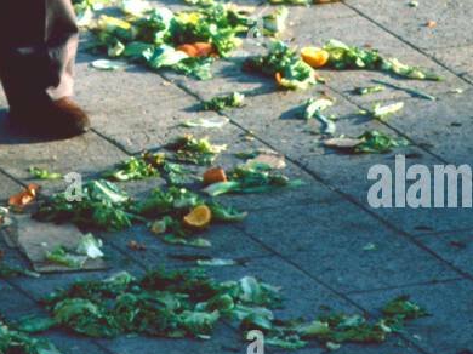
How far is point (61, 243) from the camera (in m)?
14.375
